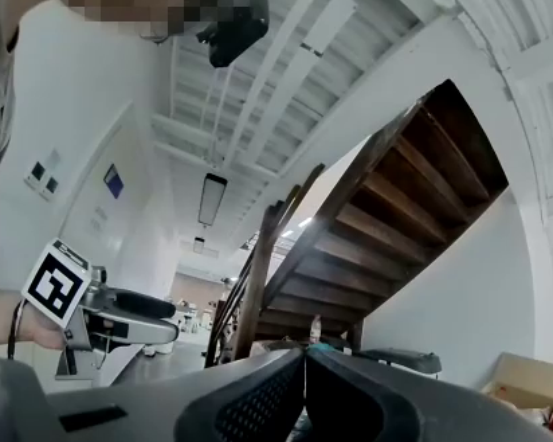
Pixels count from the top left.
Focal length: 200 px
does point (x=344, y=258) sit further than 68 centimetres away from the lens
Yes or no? Yes.
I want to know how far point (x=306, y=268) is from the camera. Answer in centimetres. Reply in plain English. The depth of point (x=306, y=268) is 157.3 centimetres.
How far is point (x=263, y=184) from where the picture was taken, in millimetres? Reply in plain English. In camera coordinates, point (x=263, y=184) has a depth of 2345 millimetres.
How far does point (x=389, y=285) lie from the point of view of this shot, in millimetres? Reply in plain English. In this image, the depth of point (x=389, y=285) is roughly 1848 millimetres.
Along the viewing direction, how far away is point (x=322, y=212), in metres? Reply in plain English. The distance from the camera to point (x=322, y=212) is 1.338 metres.
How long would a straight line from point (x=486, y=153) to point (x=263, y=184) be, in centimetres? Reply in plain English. The estimated distance from point (x=263, y=184) to point (x=486, y=153) is 211.2 centimetres.
